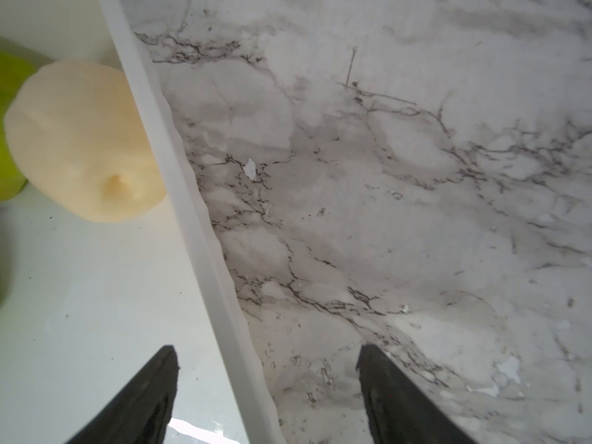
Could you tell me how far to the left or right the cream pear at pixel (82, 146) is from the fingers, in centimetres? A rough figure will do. Left by 8 centimetres
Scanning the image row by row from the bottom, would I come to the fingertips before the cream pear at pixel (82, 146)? Yes
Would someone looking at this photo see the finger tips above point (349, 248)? No
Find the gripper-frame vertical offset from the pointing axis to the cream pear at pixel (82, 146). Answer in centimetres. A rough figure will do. Up by 7 centimetres
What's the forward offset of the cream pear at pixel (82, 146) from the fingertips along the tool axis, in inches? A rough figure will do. 2 inches
